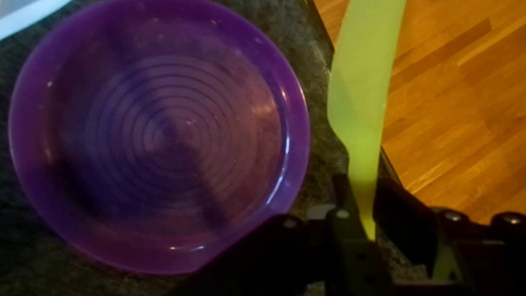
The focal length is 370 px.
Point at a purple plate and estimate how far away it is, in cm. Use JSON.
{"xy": [178, 130], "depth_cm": 26.2}
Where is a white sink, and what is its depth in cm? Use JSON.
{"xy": [23, 16], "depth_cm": 23.0}
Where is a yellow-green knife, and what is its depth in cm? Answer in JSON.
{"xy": [367, 80], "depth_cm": 14.6}
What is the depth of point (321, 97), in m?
0.29
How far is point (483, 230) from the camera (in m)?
0.12
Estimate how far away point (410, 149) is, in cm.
125.1
